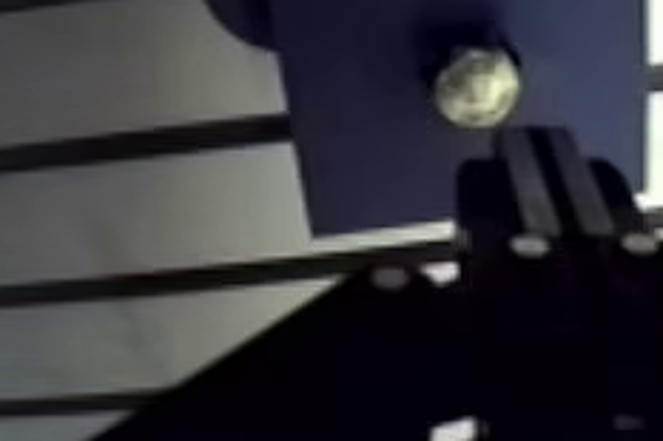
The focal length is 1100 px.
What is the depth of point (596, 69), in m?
0.22
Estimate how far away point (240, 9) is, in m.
0.27
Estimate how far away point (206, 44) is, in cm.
29.1
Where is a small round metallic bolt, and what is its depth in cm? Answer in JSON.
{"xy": [476, 81], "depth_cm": 20.8}
